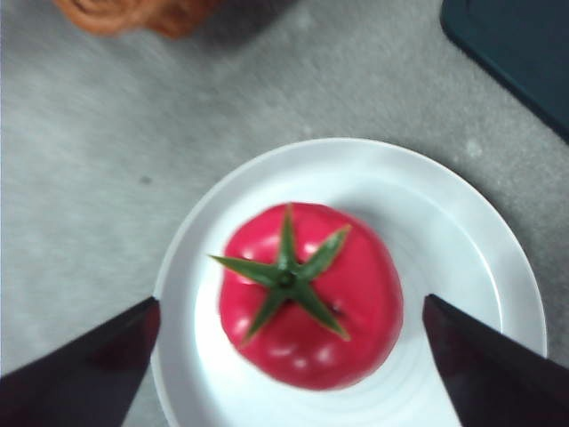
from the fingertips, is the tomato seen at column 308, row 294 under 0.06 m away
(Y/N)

Y.

